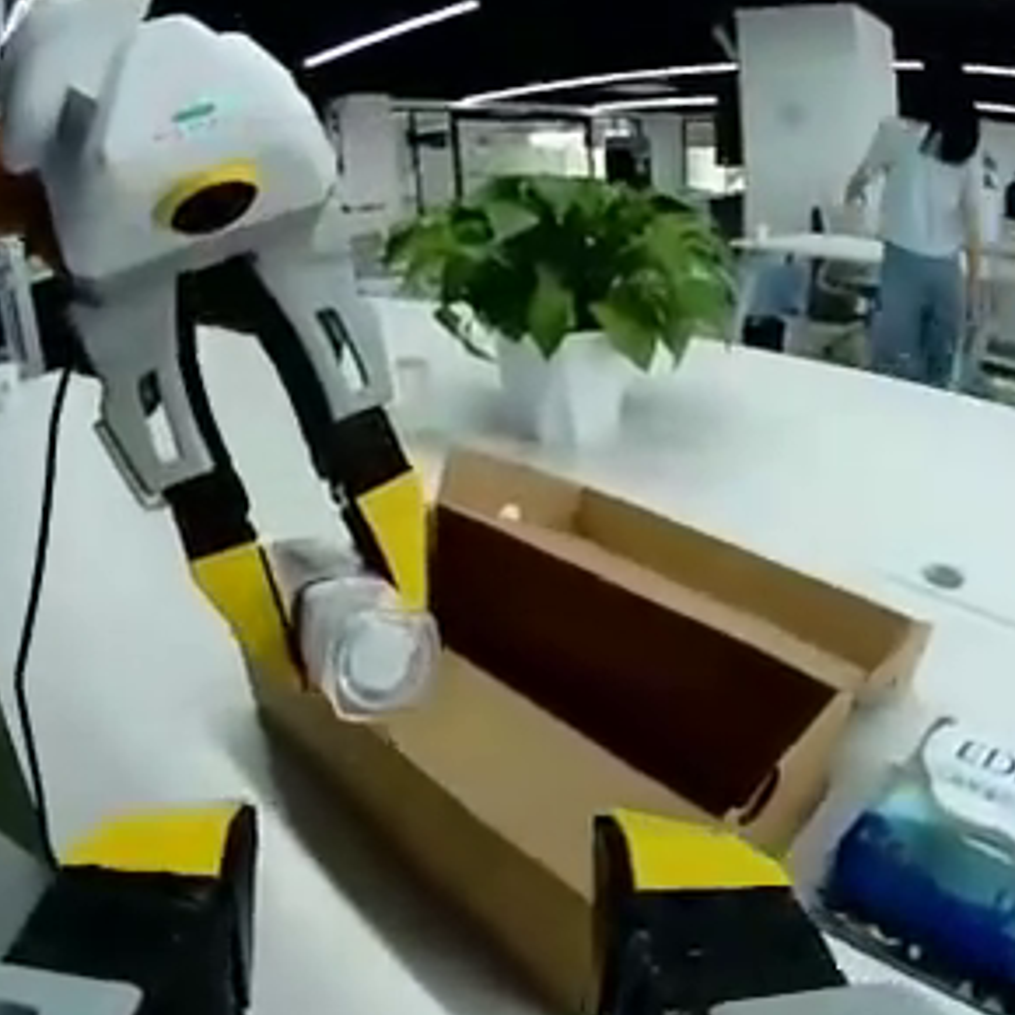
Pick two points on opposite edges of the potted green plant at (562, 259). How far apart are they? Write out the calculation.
Actual size ≈ 24.9 cm
Edges: (497, 179), (649, 367)
Size in the image = √((649 - 497)² + (367 - 179)²) = 242 px
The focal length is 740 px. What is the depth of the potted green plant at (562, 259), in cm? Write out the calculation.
Distance from the camera = focal length · actual size / size in the image = 740 · 24.9 / 242 = 76.1 cm
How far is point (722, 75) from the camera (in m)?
5.018
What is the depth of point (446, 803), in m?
0.254
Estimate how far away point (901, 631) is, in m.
0.376
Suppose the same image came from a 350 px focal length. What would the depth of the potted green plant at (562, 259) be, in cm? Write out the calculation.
Distance from the camera = focal length · actual size / size in the image = 350 · 24.9 / 242 = 36.0 cm
